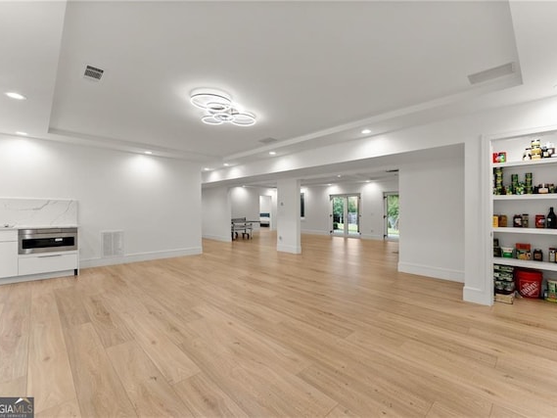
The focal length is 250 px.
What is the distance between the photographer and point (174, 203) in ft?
24.1

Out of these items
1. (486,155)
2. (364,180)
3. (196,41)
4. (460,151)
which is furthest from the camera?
(364,180)

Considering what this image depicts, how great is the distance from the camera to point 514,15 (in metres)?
1.77

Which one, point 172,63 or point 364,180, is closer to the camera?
point 172,63

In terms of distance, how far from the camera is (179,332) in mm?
2733

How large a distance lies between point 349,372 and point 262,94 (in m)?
3.23

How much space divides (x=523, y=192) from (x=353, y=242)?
681 centimetres

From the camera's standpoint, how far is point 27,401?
1757 mm

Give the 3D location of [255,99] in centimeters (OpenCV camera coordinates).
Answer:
(-32, -152, 352)

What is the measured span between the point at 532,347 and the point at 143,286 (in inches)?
203

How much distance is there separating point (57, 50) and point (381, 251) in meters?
8.16

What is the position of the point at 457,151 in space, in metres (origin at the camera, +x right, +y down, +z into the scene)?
(3.03, -0.98, 4.20)

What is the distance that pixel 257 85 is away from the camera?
3.13m

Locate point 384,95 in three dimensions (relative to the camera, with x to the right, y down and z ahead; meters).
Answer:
(1.40, -1.50, 3.31)

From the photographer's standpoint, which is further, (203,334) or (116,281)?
(116,281)

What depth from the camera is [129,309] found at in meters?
3.37

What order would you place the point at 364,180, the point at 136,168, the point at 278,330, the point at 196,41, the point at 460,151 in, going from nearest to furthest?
1. the point at 196,41
2. the point at 278,330
3. the point at 460,151
4. the point at 136,168
5. the point at 364,180

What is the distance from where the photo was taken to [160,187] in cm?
707

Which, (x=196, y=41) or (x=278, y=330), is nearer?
(x=196, y=41)

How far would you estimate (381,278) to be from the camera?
4.81 meters

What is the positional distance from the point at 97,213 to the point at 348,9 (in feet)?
21.2

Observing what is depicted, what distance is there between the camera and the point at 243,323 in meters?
2.93

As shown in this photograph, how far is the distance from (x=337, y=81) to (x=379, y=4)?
1139mm
